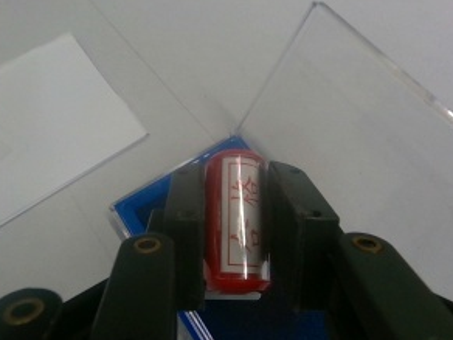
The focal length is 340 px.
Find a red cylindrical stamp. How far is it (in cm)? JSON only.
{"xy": [236, 261], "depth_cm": 9.0}
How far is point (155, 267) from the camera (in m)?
0.064
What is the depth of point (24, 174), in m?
0.202
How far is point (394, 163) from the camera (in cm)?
21.4
